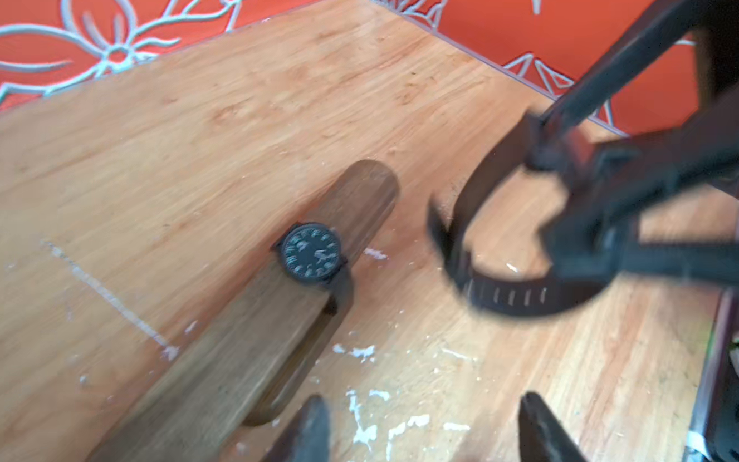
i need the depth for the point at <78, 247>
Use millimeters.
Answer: 359
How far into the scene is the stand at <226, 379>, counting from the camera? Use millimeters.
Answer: 253
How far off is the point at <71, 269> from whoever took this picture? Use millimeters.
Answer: 347
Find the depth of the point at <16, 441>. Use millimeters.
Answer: 277
